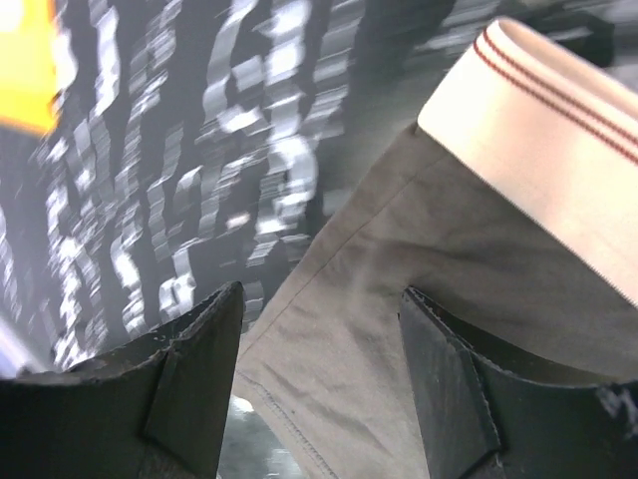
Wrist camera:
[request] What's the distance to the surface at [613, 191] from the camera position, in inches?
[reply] roughly 3.8 inches
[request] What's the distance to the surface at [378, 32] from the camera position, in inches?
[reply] roughly 5.2 inches
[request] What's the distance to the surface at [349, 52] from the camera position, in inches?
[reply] roughly 5.5 inches
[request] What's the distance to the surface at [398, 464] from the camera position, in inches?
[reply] roughly 6.8 inches
